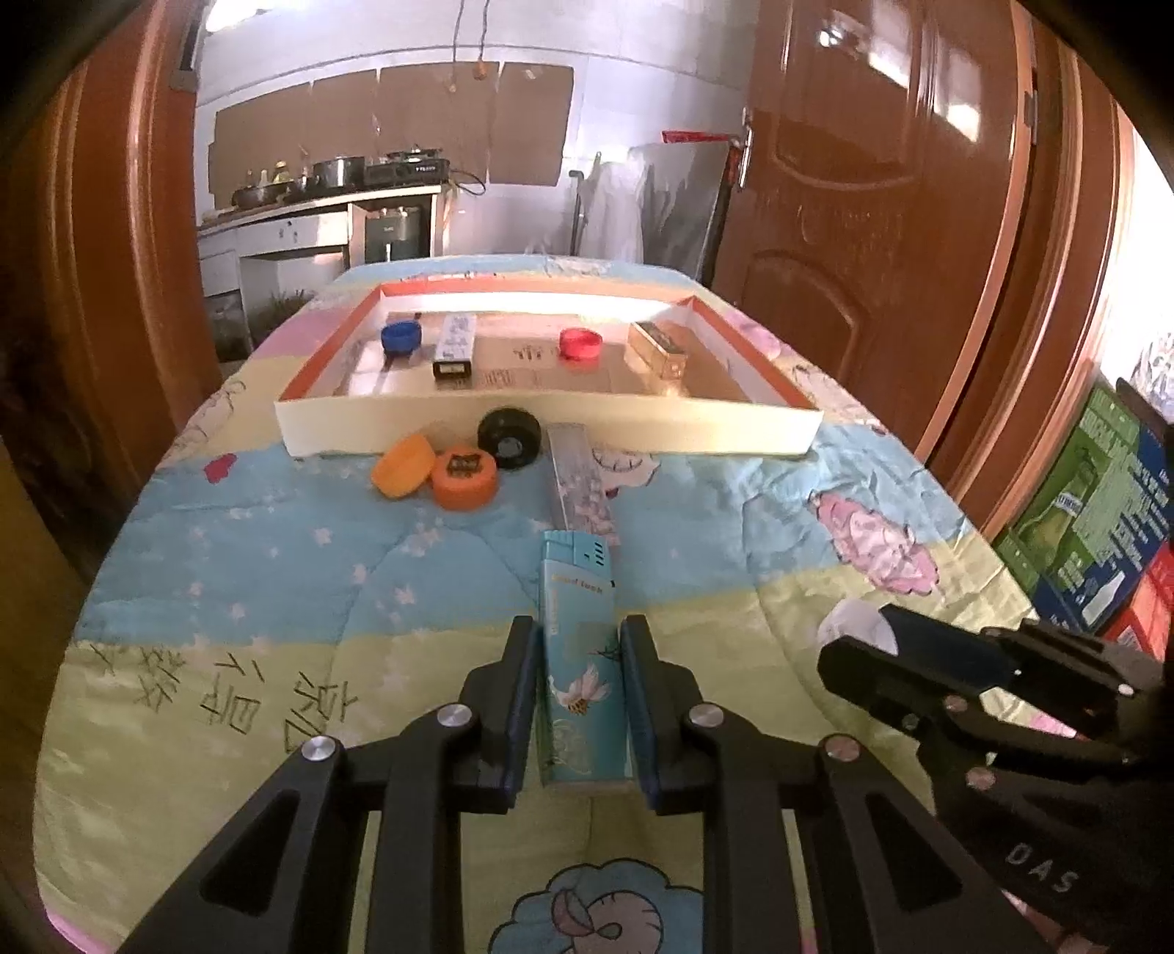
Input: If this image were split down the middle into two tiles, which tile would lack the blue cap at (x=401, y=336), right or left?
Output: Right
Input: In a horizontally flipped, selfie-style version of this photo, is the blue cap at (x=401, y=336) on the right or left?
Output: Right
